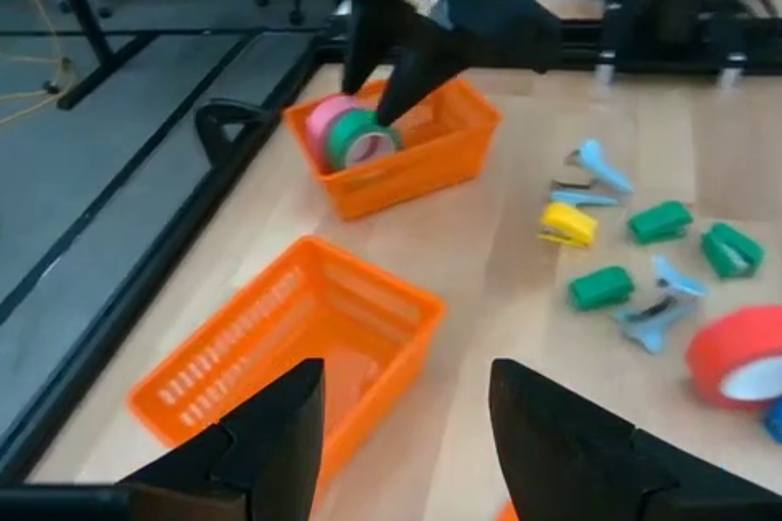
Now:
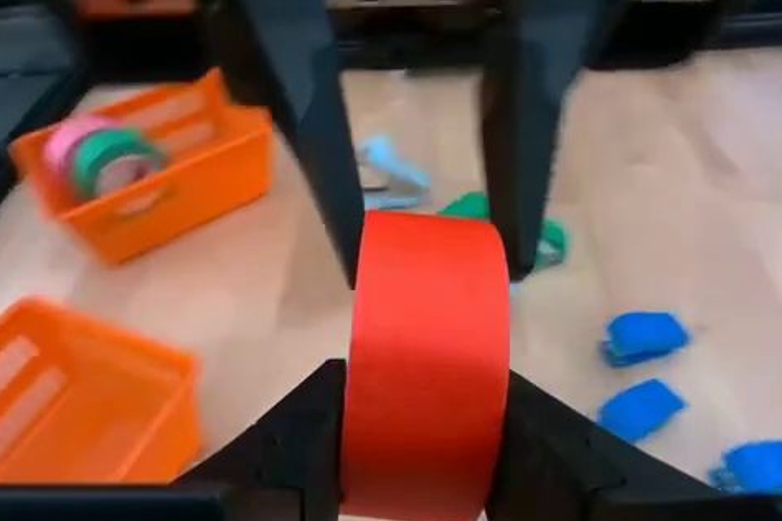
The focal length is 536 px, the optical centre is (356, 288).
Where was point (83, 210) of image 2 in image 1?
[338, 175]
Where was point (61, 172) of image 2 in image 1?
[321, 142]
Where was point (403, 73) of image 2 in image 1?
[608, 78]
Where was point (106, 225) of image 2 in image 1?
[349, 188]
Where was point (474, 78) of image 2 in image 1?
[683, 89]
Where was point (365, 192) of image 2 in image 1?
[568, 187]
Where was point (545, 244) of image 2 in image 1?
[739, 258]
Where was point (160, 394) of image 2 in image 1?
[397, 325]
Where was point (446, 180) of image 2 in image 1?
[647, 187]
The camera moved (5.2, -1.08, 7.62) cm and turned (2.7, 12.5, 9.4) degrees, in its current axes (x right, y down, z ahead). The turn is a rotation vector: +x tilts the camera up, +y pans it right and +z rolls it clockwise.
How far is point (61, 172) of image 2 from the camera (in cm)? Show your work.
Match in image 1: (321, 142)
Lens distortion: small
Without the rotation = (321, 142) rotated by (-2.7, -12.5, -9.4) degrees = (179, 181)
Shift in x = 179 - 61 = 118 px
Pixels from centre = 179 - 356 = -177 px
Depth = (focal length · move right - pixels from centre · move ahead) / shift = (536 · 5.2 - (-177) · 7.62) / 118 = (2787.2 - (-1348.74)) / 118 = 4135.94 / 118 = 35.1 cm
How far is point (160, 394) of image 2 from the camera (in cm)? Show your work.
Match in image 1: (397, 325)
Lens distortion: small
Without the rotation = (397, 325) rotated by (-2.7, -12.5, -9.4) degrees = (288, 353)
Shift in x = 288 - 160 = 128 px
Pixels from centre = 288 - 356 = -68 px
Depth = (focal length · move right - pixels from centre · move ahead) / shift = (536 · 5.2 - (-68) · 7.62) / 128 = (2787.2 - (-518.16)) / 128 = 3305.36 / 128 = 25.8 cm
